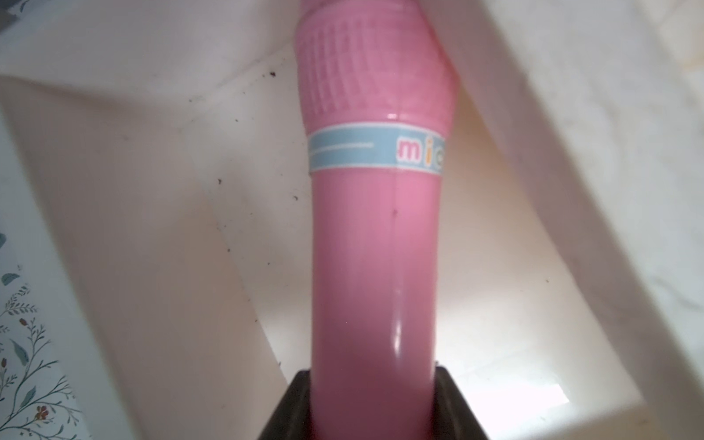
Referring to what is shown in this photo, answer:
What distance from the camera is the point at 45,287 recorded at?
0.270ft

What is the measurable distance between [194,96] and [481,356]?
162mm

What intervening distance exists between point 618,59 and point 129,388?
0.414 ft

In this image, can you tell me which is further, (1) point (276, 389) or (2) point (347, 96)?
(1) point (276, 389)

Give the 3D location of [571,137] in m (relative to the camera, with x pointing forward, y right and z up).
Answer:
(0.042, 0.033, 0.011)

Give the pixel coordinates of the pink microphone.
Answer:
(375, 249)

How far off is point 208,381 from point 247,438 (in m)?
0.026

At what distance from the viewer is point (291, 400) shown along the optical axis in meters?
0.073

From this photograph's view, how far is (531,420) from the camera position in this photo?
12.6cm

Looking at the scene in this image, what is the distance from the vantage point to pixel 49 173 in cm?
8.6

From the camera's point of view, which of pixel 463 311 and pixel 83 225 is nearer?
pixel 83 225

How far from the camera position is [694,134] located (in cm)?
3.9

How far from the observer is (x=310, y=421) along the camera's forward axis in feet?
0.235

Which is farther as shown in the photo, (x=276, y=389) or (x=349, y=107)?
(x=276, y=389)

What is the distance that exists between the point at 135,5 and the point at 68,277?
0.070 m

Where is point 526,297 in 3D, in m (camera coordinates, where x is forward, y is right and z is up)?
(0.122, 0.074, -0.031)

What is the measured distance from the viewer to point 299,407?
0.235 ft

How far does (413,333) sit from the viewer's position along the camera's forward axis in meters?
0.069
